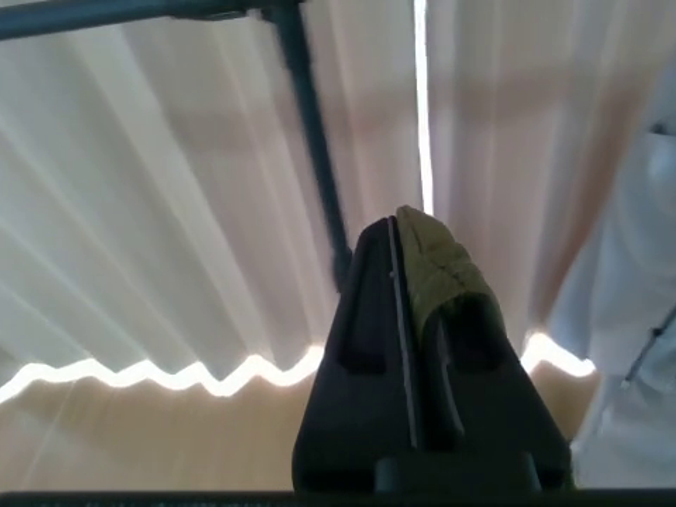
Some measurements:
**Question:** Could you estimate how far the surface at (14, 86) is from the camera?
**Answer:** It's roughly 63.3 centimeters from the lens.

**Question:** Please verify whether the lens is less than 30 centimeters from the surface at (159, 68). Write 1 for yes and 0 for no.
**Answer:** 0

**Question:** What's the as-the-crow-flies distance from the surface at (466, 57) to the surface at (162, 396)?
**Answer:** I'd say 123.7 centimeters.

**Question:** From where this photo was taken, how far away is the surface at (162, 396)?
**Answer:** Approximately 135.6 centimeters.

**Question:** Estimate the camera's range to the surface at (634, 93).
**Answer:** Roughly 58.0 centimeters from the viewpoint.

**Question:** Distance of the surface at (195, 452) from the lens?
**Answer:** 123.5 centimeters from the camera.

